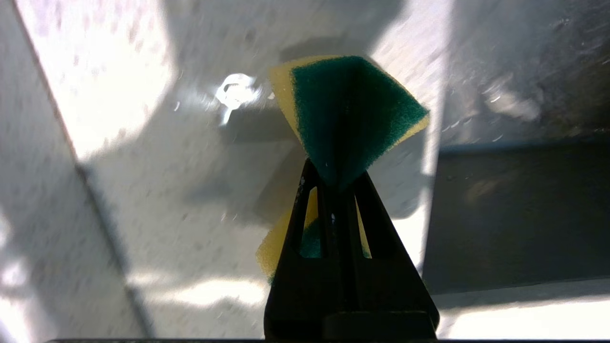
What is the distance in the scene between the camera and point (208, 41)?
12.2cm

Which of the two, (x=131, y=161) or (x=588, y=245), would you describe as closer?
(x=131, y=161)

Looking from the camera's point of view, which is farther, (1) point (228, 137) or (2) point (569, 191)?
(2) point (569, 191)

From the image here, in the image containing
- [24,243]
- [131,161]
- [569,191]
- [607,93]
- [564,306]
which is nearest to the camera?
[24,243]

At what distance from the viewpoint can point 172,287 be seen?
0.167m

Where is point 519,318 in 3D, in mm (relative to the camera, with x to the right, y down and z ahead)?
(127, 85, 182)

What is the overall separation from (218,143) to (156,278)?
84 mm

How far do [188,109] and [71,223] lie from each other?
0.069 metres

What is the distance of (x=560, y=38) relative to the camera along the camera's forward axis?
1.082 ft

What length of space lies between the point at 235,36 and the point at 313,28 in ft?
0.103

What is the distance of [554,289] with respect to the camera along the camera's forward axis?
188 mm

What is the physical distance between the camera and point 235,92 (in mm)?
131

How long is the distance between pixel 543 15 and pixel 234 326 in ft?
1.335

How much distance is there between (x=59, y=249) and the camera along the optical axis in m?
0.123

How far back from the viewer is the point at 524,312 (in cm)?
18.1

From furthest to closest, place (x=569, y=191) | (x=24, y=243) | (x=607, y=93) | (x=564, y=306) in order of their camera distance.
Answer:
(x=607, y=93) → (x=569, y=191) → (x=564, y=306) → (x=24, y=243)

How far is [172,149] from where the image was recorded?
0.454 ft

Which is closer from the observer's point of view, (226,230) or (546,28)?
(226,230)

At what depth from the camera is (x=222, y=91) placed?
0.130 meters

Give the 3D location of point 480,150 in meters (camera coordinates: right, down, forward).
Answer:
(0.205, -0.030, 0.359)

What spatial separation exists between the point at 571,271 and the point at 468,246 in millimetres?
60

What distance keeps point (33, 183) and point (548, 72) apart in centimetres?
45.2

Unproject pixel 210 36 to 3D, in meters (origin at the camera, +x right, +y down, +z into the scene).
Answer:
(-0.037, -0.055, 0.122)
